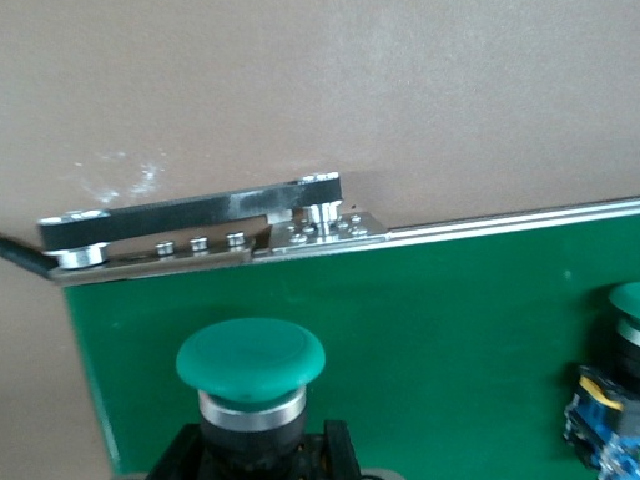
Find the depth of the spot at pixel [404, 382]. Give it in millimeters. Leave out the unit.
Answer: 198
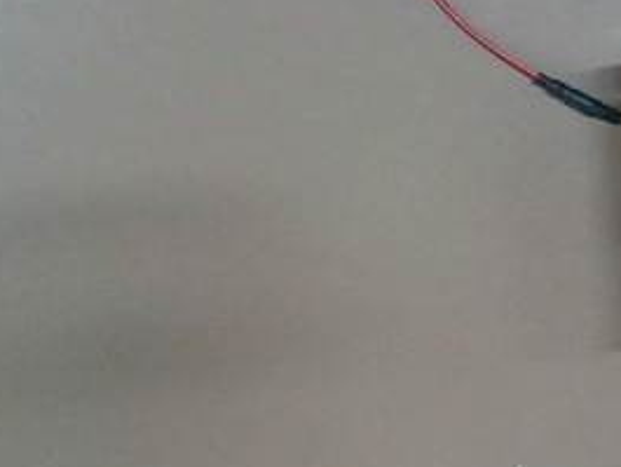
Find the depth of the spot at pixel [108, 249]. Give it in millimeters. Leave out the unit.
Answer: 616
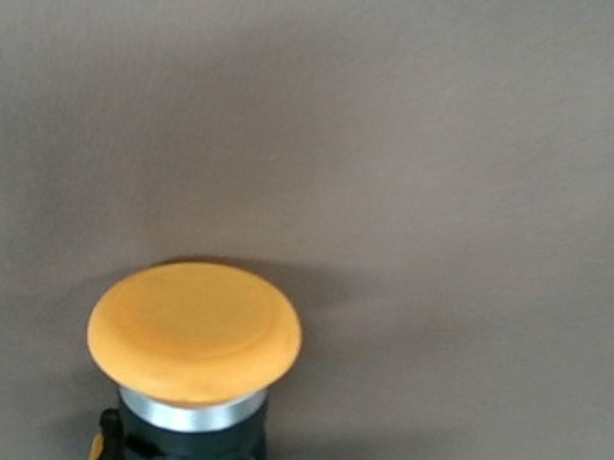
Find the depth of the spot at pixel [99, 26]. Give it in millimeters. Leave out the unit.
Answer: 123
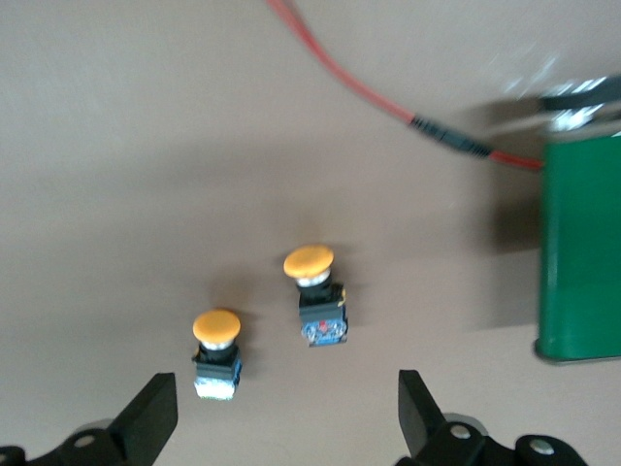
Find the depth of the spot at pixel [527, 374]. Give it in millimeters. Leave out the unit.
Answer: 342
